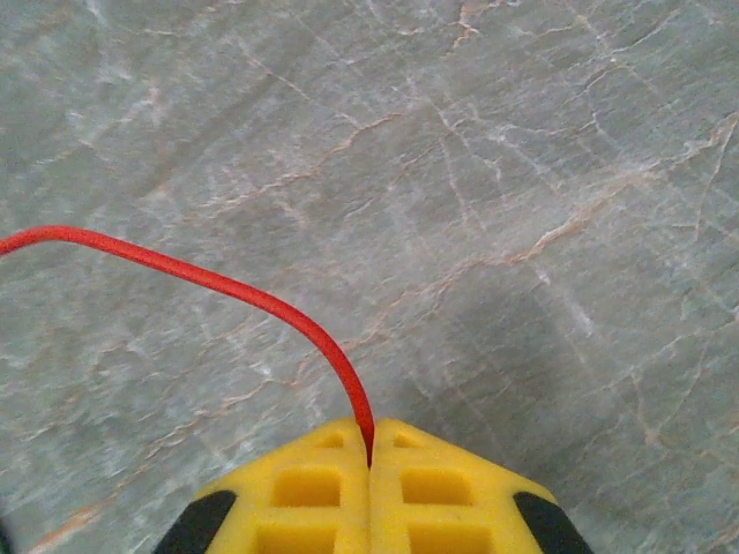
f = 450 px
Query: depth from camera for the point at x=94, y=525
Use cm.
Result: 14.2 cm
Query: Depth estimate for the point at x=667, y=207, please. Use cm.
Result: 11.2 cm
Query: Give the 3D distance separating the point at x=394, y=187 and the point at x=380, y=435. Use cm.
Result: 7.3 cm
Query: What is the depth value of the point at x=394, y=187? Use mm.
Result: 131 mm
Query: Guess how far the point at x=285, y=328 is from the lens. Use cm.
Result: 13.4 cm
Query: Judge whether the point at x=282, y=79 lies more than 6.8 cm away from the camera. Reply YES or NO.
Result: YES
